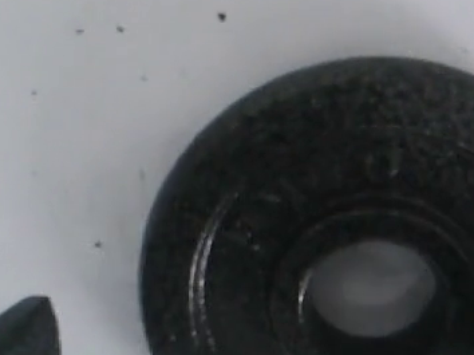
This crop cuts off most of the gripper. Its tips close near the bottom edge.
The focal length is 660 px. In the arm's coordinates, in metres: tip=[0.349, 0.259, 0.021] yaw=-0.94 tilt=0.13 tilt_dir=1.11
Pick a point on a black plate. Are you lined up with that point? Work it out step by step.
Black plate: pixel (233, 276)
Where the gripper would land: (294, 330)
Error right in the image: about -0.011 m
Error up in the image: about 0.010 m
Image right, in the arm's axes = (cos(yaw), sin(yaw)) = (cos(-0.94), sin(-0.94)) = (0.590, -0.808)
Image up, in the arm's axes = (-sin(yaw), cos(yaw)) = (0.808, 0.590)
Move = error right * image right + error up * image up = -0.011 * (0.590, -0.808) + 0.010 * (0.808, 0.590) = (0.002, 0.015) m
New position = tip + move = (0.349, 0.259) + (0.002, 0.015) = (0.351, 0.274) m
Distance to move = sqrt(0.002^2 + 0.015^2) = 0.015 m
Lined up (within 0.02 m)? 0.015 < 0.02, so yes
